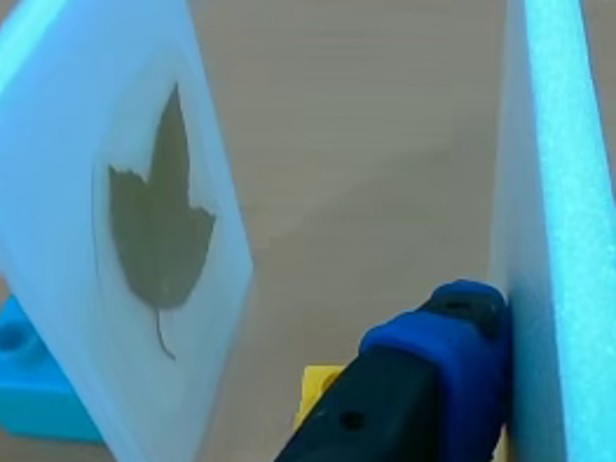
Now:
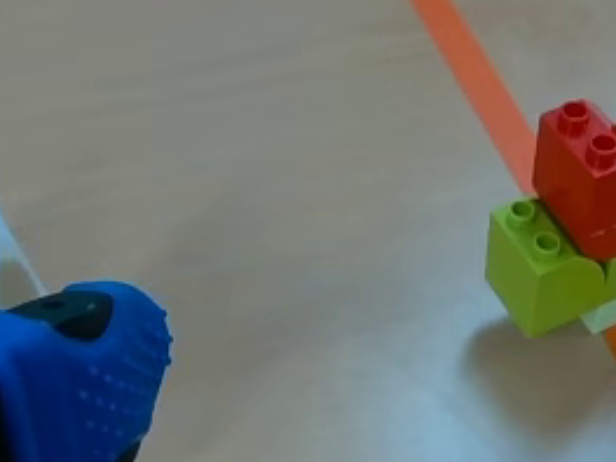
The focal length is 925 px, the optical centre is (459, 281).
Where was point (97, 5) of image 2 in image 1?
out of view
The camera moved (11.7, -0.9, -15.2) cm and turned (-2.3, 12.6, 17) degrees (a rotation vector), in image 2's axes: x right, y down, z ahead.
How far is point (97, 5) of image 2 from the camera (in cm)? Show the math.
Same point in image 1: out of view, so can't triangulate
Estimated depth ≈ 46.4 cm
